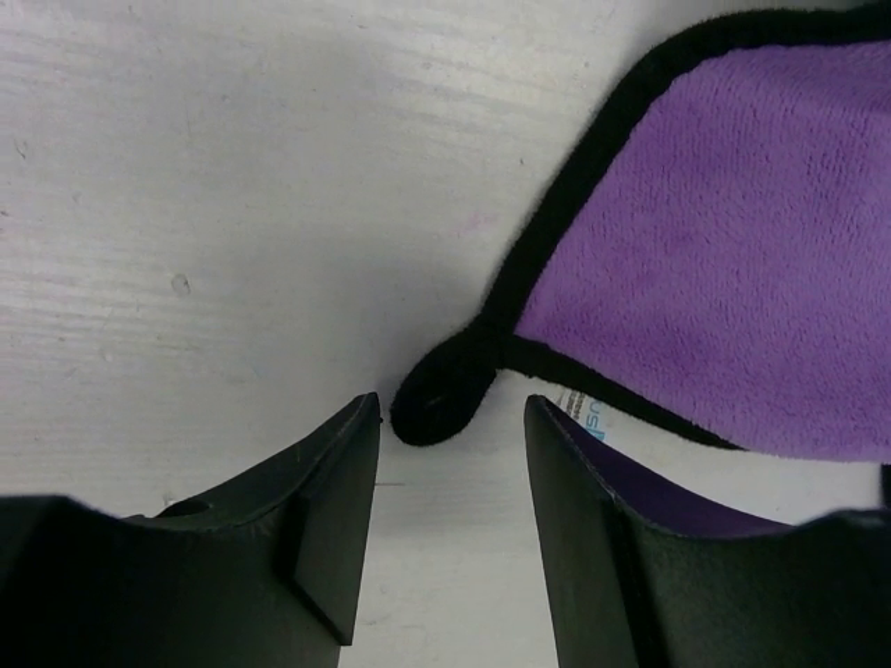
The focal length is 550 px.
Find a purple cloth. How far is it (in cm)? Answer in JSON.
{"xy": [719, 274], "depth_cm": 16.4}
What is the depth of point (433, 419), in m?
0.15
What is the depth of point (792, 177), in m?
0.15
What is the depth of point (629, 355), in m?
0.16
